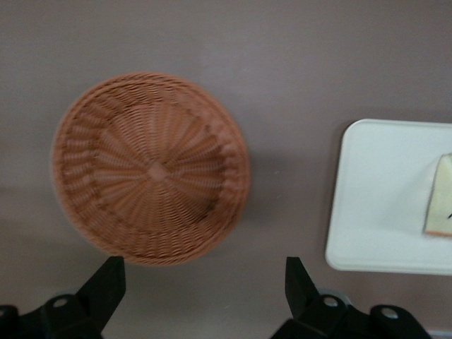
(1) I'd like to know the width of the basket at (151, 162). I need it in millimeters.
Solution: approximately 291 millimeters
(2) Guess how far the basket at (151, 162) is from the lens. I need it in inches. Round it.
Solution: approximately 18 inches
